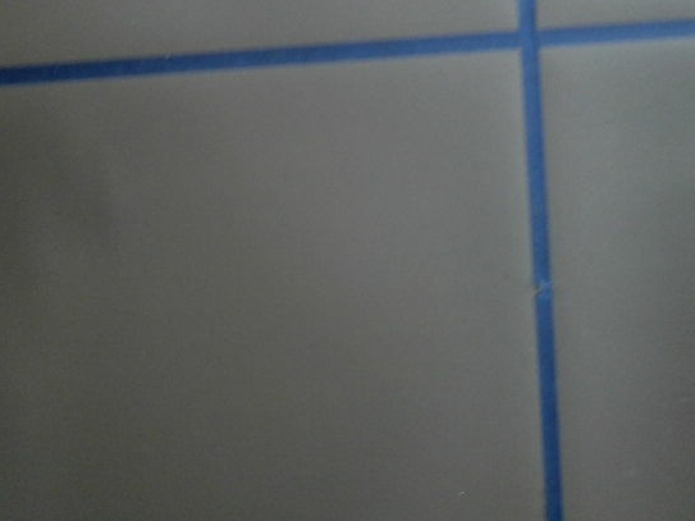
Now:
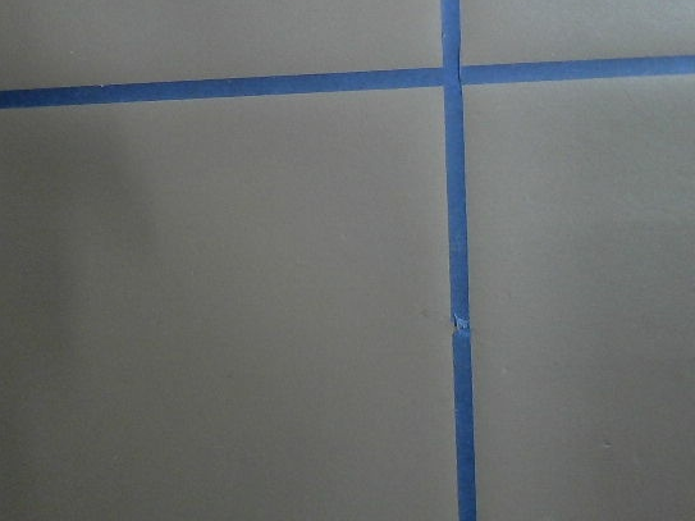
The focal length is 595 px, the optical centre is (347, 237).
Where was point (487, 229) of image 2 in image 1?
[565, 191]
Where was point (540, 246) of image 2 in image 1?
[618, 206]
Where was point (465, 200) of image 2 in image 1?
[543, 163]
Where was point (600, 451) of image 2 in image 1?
[678, 403]
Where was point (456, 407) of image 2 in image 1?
[539, 369]
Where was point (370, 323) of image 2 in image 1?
[452, 290]
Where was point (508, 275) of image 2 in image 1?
[587, 236]
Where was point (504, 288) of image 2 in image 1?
[584, 249]
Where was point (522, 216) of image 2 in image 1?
[600, 177]
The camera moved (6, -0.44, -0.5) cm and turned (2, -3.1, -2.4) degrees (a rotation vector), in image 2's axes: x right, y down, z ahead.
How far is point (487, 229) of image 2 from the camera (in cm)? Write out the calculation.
Same point in image 1: (565, 191)
Lens distortion: small
Without the rotation = (565, 191) rotated by (-2, 3.1, 2.4) degrees = (603, 221)
Shift in x = 603 - 487 = 116 px
Pixels from centre = 603 - 347 = 256 px
Depth = (focal length × move right - pixels from centre × move ahead) / shift = (595 × 6 - 256 × (-0.5)) / 116 = (3570 - (-128)) / 116 = 3698 / 116 = 31.9 cm
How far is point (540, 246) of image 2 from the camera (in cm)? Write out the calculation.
Same point in image 1: (618, 206)
Lens distortion: small
Without the rotation = (618, 206) rotated by (-2, 3.1, 2.4) degrees = (658, 239)
Shift in x = 658 - 540 = 118 px
Pixels from centre = 658 - 347 = 311 px
Depth = (focal length × move right - pixels from centre × move ahead) / shift = (595 × 6 - 311 × (-0.5)) / 118 = (3570 - (-155.5)) / 118 = 3725.5 / 118 = 31.6 cm
